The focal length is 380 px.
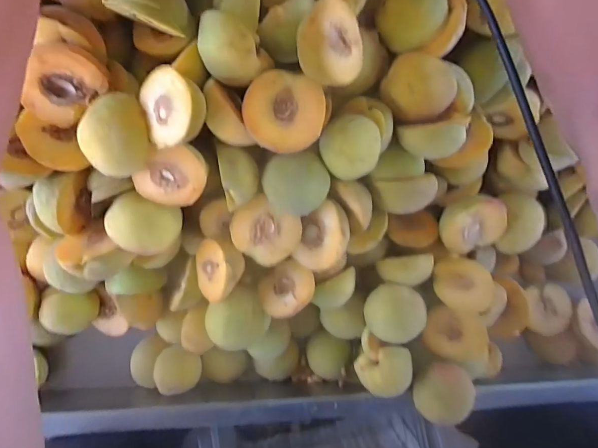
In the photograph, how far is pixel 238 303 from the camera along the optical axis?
0.36 meters

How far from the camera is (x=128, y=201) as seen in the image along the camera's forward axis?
32.0 centimetres

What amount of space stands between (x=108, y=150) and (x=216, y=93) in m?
0.09

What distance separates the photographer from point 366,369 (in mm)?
394

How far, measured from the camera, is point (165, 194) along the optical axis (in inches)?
12.54

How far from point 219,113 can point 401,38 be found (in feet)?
0.52

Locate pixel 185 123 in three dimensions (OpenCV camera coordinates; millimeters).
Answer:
(-81, -72, 265)

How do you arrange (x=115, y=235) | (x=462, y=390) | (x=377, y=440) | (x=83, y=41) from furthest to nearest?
1. (x=377, y=440)
2. (x=462, y=390)
3. (x=115, y=235)
4. (x=83, y=41)

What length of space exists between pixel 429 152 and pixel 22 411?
1.006 ft

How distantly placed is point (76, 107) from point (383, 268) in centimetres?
31.1

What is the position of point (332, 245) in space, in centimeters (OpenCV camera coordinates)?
(2.9, 1.9, 34.0)

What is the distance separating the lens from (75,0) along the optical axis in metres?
0.27

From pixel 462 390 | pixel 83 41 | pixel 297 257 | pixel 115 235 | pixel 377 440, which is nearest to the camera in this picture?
pixel 83 41

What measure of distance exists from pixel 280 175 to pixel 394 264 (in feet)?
0.50

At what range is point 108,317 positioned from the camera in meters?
0.41

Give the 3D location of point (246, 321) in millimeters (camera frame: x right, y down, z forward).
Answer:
(-50, 92, 363)

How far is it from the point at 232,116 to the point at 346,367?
292 millimetres

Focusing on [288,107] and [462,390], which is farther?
[462,390]

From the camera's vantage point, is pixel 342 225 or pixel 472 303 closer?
pixel 342 225

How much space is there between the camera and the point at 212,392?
0.43m

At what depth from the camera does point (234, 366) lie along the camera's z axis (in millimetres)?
428

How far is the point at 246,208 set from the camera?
1.127 ft

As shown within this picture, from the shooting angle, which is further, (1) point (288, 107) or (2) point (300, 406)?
(2) point (300, 406)
